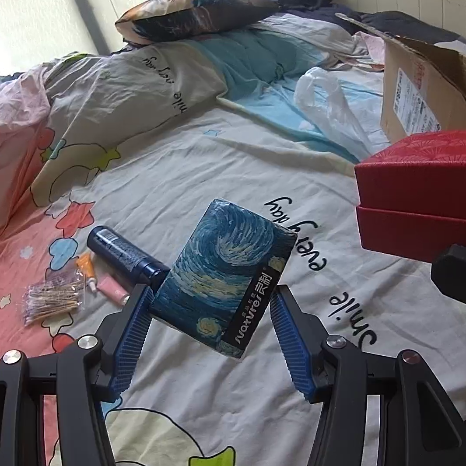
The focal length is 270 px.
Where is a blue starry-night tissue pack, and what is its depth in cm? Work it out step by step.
Pixel: (225, 272)
Opposite edges: (180, 253), (269, 299)
Size in the image = √((269 − 180)² + (299 − 253)²) = 100 px
True size ≈ 4.4 cm
Depth = focal length × true size / size in the image = 270 × 4.4 / 100 = 11.9 cm
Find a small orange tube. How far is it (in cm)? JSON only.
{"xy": [86, 275], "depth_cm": 31.2}
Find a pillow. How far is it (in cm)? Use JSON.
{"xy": [194, 16], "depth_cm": 49.6}
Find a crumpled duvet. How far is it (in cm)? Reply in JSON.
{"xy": [46, 119], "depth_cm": 46.9}
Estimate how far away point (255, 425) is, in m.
0.173
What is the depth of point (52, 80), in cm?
48.4
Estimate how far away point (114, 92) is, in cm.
46.3
